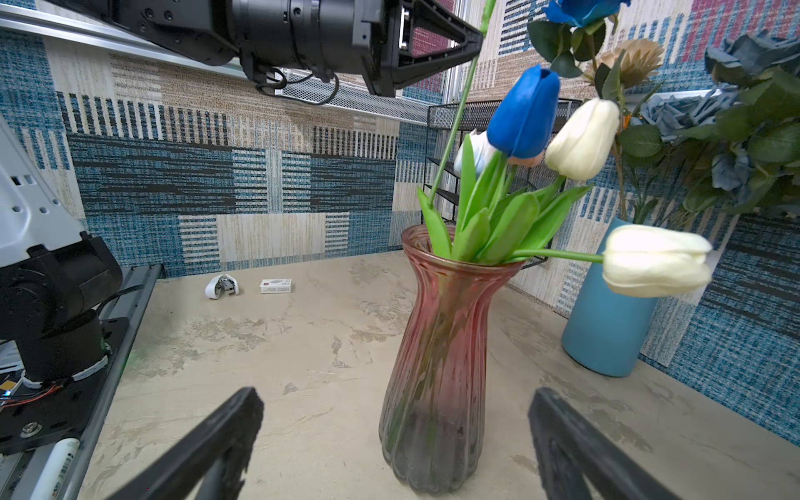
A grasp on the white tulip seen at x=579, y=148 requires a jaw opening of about 30 mm.
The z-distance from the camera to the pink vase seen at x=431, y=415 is 240 mm.
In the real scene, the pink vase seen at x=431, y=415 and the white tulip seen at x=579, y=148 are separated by 218 mm, point to point.
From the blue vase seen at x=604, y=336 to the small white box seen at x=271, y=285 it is 576 mm.
